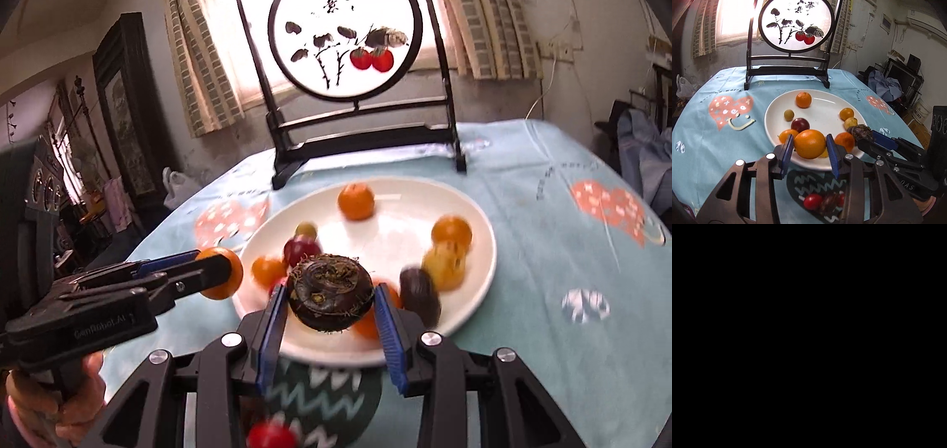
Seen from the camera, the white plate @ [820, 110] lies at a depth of 31.5 cm.
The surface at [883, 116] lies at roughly 34.5 cm from the camera.
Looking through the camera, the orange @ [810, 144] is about 11.1 cm away.
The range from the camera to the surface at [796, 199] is 12.6 cm.
